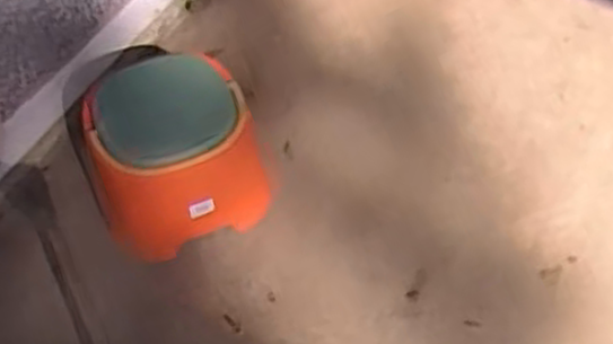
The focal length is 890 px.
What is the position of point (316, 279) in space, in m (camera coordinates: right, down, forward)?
(0.016, 0.178, 1.485)

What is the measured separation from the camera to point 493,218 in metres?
1.55

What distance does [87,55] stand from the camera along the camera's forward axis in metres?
1.75

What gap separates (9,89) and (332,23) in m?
0.68

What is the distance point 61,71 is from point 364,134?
606 mm

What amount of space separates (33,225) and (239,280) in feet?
1.31

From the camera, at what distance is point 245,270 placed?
147.9 centimetres

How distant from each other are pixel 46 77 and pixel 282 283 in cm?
63.5

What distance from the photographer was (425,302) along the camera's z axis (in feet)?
4.81

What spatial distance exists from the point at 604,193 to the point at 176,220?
74.5cm

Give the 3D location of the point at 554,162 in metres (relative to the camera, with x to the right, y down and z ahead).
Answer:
(0.449, -0.017, 1.626)

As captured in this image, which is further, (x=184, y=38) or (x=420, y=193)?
(x=184, y=38)

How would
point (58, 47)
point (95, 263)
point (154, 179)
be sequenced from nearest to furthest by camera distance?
point (154, 179) → point (95, 263) → point (58, 47)

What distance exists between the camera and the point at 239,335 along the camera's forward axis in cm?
144.1

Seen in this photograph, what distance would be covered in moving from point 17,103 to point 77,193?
21.7 cm

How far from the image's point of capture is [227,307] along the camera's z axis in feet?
4.79

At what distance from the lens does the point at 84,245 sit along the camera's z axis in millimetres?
1585

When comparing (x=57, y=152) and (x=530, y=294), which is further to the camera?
(x=57, y=152)

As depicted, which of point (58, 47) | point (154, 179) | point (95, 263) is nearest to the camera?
point (154, 179)

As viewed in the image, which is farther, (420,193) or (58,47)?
(58,47)

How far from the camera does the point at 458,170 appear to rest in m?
1.61

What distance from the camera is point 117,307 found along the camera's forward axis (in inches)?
60.20

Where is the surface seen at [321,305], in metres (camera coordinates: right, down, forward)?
(0.023, 0.216, 1.456)
